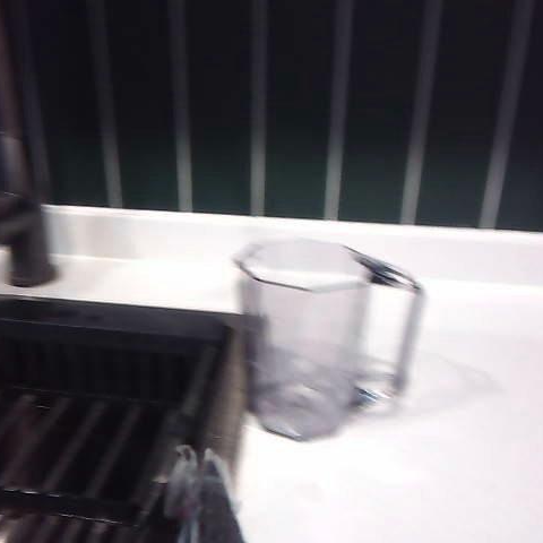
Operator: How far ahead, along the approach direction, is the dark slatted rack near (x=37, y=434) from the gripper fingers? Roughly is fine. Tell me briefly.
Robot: Around 209 mm forward.
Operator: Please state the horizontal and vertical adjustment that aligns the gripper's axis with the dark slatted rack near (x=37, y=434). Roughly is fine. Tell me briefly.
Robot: It's 157 mm to the left and 236 mm down.
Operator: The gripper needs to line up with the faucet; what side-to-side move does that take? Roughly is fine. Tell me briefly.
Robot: That's 206 mm to the left.
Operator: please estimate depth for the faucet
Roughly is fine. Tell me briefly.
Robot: The depth is 450 mm.
